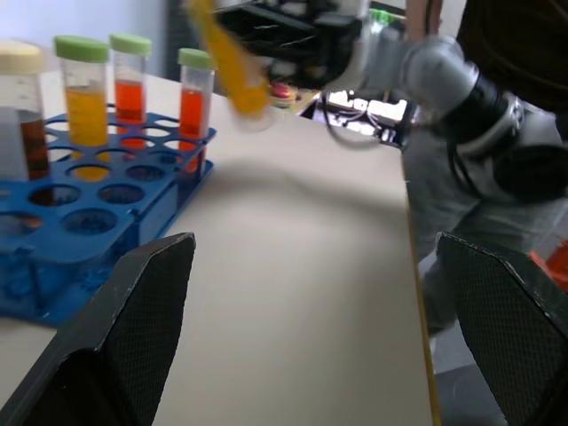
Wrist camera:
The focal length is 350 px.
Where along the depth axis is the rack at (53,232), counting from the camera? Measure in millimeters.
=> ~179 mm.
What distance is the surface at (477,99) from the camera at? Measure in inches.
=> ~11.8 in.
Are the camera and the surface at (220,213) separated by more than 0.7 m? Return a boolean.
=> False
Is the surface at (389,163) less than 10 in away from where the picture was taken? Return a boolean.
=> False
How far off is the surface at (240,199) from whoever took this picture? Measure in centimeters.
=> ~34.6 cm.
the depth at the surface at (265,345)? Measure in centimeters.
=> ~20.1 cm.
